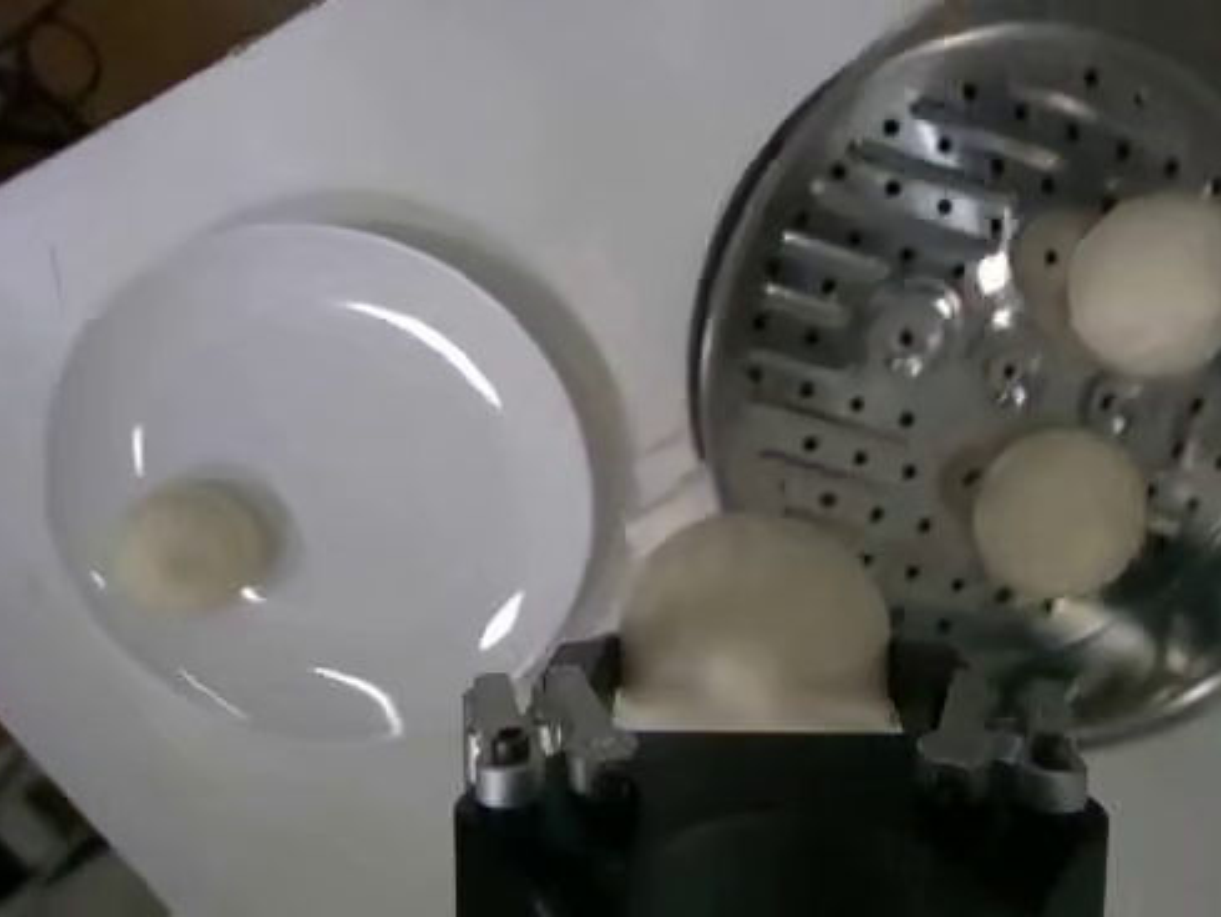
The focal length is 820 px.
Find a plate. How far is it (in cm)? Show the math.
Pixel: (302, 367)
Edges: (48, 480), (591, 480)
Span in the image = 591 - 48 = 543 px
True span ~ 32.4 cm
Distance = focal length * true span / span in the image = 820 * 32.4 / 543 = 48.9 cm
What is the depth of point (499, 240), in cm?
47.8
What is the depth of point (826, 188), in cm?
34.5
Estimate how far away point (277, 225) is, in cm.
44.4
